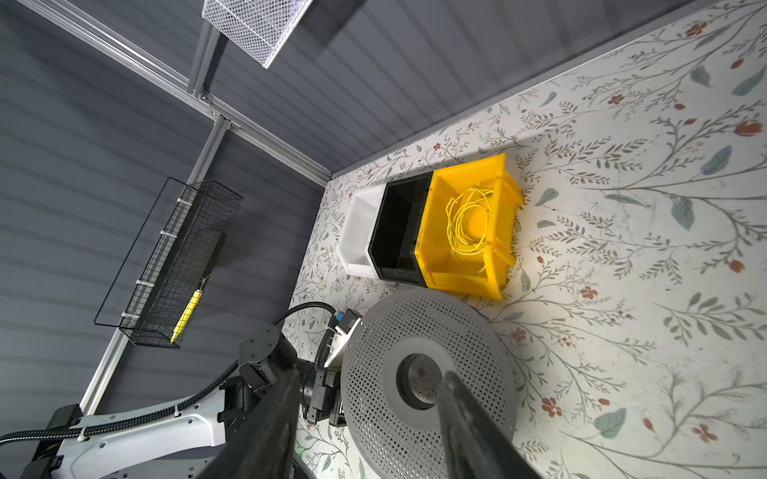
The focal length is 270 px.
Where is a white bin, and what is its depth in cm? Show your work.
Location: (366, 200)
Endpoints: (356, 275), (363, 190)
Span in pixels = √((363 − 356)² + (275 − 190)²) = 85 px
Physical span ≈ 18.6 cm
Depth = focal length × physical span ÷ span in pixels = 270 × 18.6 ÷ 85 = 59.1 cm
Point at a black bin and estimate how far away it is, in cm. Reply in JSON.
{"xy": [403, 203], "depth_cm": 56.6}
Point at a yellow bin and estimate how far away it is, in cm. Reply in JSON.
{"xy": [483, 283], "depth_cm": 36.2}
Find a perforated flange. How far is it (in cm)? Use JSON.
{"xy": [419, 320], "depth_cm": 32.5}
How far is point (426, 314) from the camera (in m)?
0.32
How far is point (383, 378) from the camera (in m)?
0.32
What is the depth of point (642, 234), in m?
0.29
